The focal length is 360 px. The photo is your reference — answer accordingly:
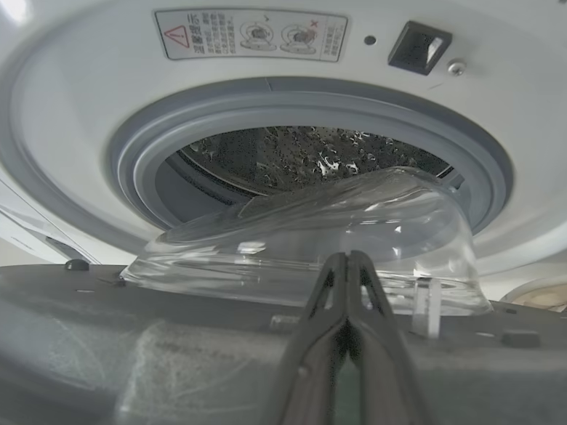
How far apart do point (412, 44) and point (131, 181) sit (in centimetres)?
24.8

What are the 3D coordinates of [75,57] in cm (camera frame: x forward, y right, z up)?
(19.2, -10.1, 7.6)

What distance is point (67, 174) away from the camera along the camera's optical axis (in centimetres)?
31.4

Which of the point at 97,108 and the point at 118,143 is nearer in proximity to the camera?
the point at 97,108

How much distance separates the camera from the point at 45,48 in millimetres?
185

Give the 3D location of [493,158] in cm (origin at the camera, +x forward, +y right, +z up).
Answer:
(22.2, 14.1, 3.7)

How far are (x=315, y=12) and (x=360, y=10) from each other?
0.019m

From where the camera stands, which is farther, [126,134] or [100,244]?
[100,244]

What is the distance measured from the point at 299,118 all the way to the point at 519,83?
11.8 centimetres

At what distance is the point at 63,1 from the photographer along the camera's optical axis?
14.4 cm

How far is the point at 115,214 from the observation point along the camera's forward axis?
38.7 centimetres

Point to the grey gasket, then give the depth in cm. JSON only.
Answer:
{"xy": [133, 148], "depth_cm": 26.5}

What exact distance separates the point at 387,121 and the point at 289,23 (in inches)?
3.06

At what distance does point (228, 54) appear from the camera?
0.580ft

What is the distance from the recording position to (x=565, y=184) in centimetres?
23.6

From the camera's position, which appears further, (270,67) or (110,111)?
(110,111)

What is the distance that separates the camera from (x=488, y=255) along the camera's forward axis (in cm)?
39.9

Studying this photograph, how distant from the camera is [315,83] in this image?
0.188 m
